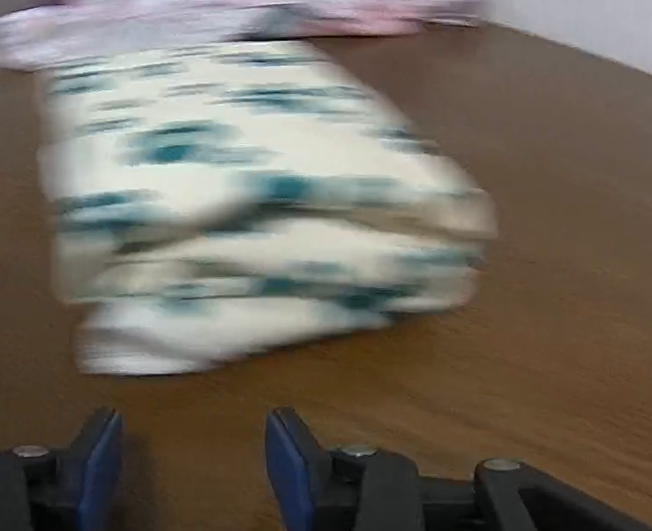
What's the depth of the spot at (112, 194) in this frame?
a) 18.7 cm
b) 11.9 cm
a
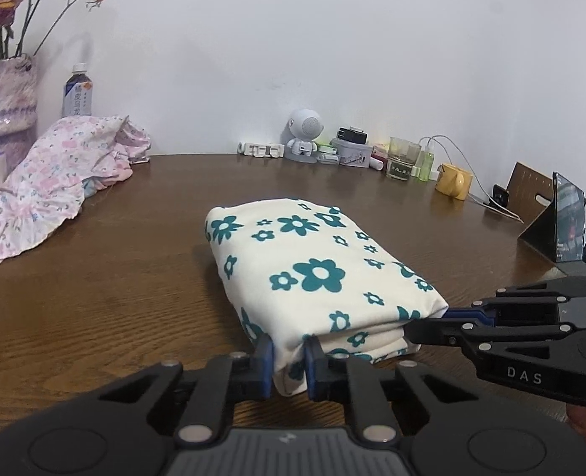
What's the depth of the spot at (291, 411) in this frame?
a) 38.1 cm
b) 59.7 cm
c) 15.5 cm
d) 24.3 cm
c
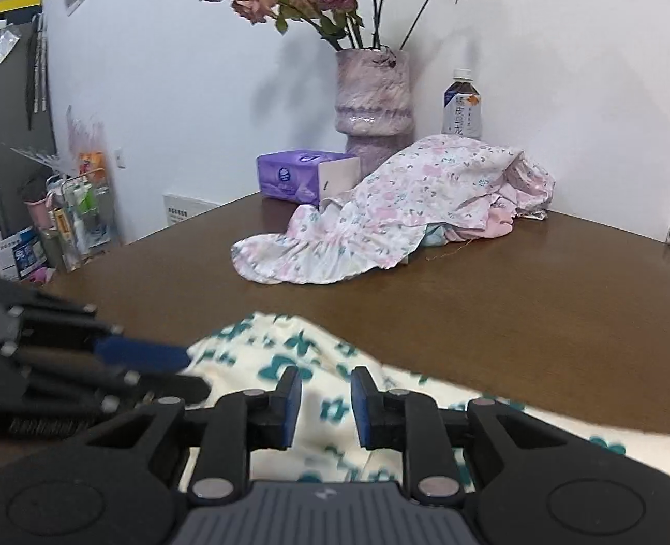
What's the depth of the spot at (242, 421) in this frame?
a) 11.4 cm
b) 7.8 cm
b
